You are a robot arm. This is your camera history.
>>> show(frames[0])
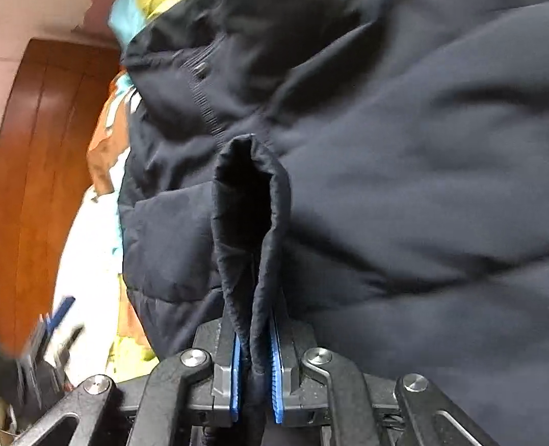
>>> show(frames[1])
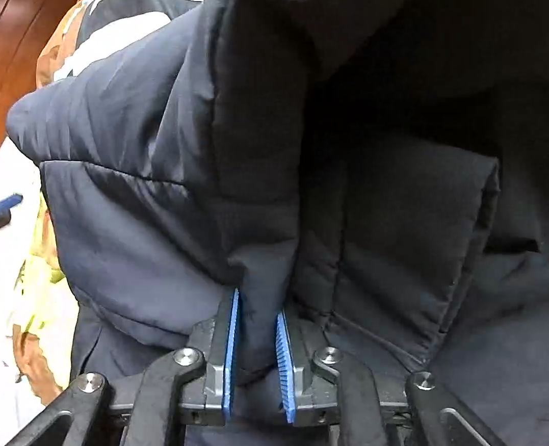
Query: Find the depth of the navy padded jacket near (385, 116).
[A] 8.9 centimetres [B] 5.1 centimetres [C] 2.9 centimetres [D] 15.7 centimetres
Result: [A]
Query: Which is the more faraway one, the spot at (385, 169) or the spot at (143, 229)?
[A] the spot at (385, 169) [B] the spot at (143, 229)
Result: [B]
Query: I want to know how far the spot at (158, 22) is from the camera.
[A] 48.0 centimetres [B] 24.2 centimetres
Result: [B]
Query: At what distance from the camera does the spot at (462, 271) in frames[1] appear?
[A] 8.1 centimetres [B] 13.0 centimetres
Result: [A]
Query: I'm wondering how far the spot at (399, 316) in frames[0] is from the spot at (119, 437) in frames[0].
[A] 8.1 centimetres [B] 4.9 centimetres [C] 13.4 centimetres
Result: [C]
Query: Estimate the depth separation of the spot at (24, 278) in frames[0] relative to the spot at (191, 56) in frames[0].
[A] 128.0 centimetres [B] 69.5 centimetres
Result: [B]
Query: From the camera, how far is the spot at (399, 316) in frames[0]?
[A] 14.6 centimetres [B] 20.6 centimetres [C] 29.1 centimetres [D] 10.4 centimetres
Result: [A]
